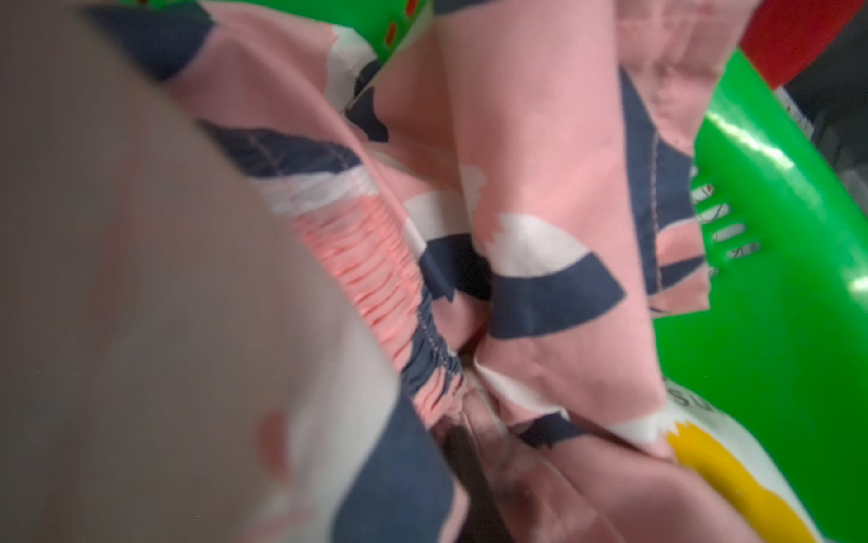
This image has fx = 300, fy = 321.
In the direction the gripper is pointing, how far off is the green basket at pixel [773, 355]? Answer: about 0.3 in
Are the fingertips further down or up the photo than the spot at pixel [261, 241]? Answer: down
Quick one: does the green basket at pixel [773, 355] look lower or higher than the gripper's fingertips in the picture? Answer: higher
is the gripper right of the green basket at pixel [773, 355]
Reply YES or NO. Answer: NO
